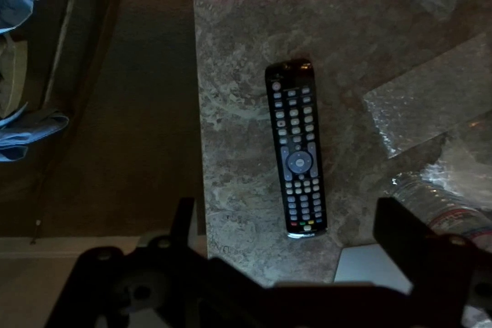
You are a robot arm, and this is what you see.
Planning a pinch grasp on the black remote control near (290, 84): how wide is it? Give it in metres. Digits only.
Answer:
0.045
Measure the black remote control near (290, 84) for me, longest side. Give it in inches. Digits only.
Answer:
7.7
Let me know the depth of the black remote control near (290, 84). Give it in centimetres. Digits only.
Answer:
32.1
